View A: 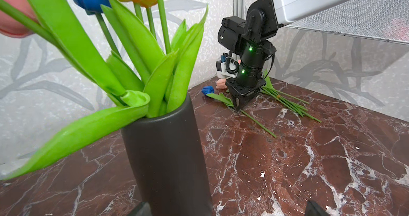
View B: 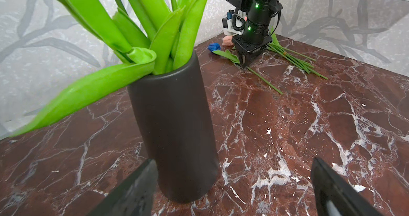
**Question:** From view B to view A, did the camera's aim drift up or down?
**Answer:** Up.

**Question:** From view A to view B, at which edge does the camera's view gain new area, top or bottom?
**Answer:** Bottom.

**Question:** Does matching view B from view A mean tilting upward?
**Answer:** No.

